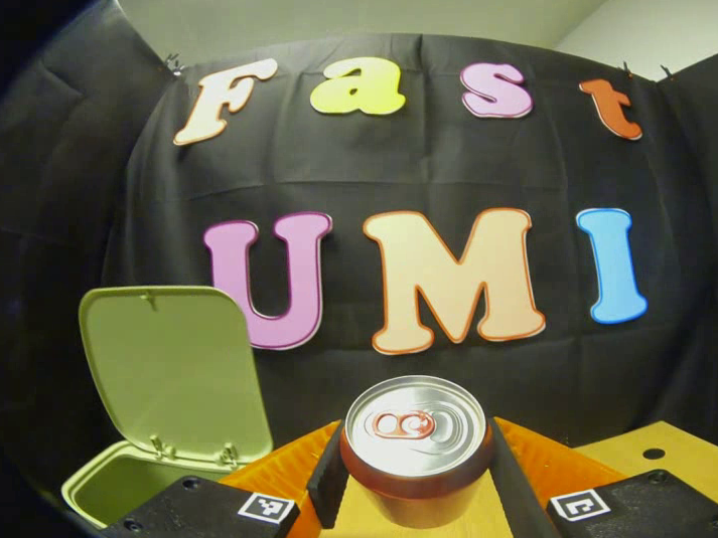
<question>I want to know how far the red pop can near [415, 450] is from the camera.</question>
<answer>99mm</answer>
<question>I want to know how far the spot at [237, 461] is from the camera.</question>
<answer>247mm</answer>
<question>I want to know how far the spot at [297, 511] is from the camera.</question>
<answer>64mm</answer>
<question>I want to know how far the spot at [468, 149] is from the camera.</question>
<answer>619mm</answer>
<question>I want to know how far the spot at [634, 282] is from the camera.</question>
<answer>504mm</answer>
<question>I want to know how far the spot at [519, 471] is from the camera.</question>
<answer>77mm</answer>
